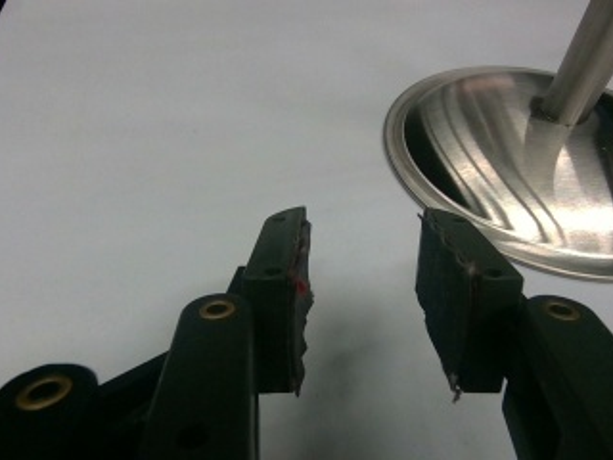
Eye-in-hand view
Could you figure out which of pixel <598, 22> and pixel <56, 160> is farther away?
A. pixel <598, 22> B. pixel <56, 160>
B. pixel <56, 160>
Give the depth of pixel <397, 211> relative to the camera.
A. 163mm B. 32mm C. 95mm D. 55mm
A. 163mm
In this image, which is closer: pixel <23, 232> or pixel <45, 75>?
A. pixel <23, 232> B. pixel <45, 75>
A. pixel <23, 232>
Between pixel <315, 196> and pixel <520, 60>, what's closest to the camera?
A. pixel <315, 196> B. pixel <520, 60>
A. pixel <315, 196>
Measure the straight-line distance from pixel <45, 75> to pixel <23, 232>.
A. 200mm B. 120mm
B. 120mm
